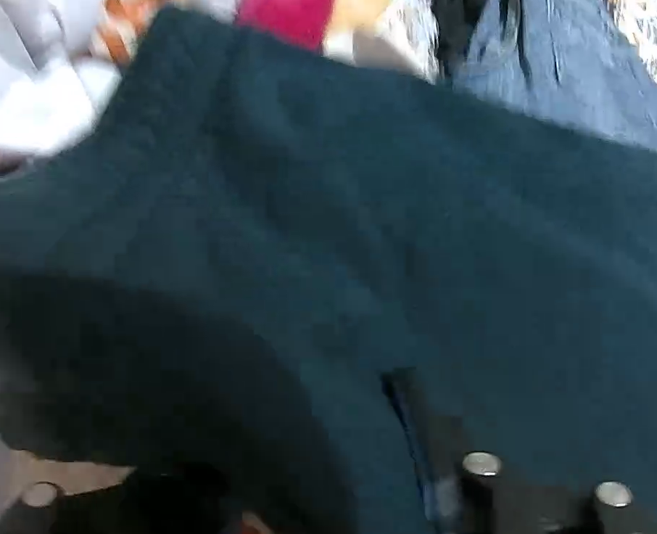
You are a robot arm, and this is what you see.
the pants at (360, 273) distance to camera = 13.3 centimetres
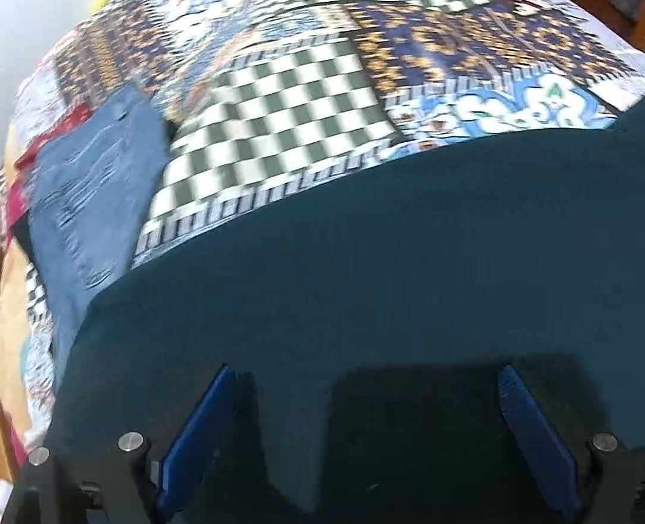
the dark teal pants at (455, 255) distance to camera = 12.5 centimetres
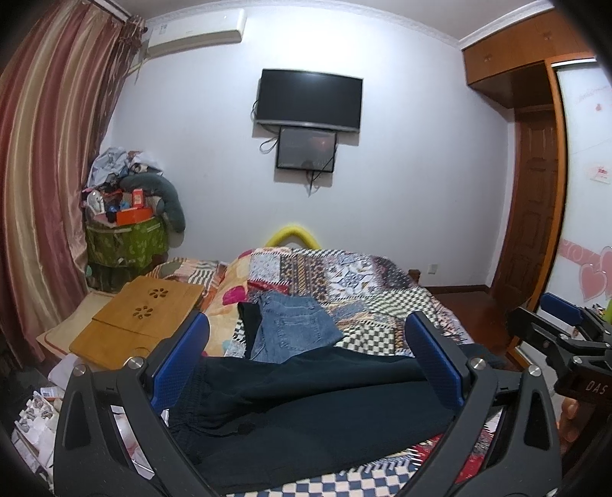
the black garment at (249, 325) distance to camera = 65.4 centimetres
